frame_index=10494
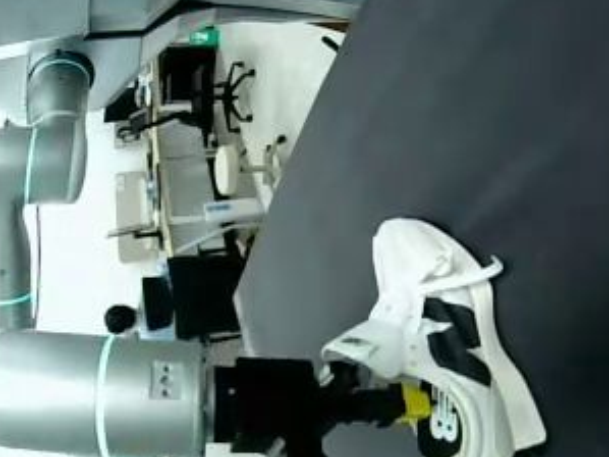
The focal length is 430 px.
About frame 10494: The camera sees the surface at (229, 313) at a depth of 7.7 feet.
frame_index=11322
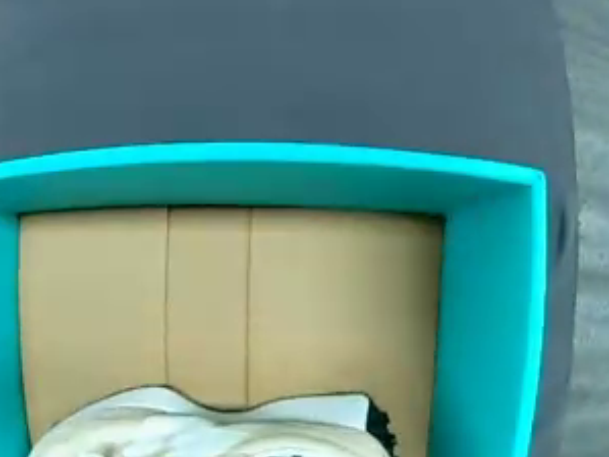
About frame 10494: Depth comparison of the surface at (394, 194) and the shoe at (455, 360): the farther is the surface at (394, 194).
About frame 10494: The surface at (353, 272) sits 2.1 feet from the camera.
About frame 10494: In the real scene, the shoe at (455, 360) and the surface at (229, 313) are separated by 6.9 feet, point to point.
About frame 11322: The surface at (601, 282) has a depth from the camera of 1.1 feet.
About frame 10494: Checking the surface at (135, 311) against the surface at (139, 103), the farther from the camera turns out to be the surface at (139, 103).
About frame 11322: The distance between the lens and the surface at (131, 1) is 1.1 feet.
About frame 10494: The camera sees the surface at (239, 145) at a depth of 12.5 feet.
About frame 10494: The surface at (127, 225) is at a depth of 12.3 feet.
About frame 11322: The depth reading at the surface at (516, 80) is 1.1 feet.
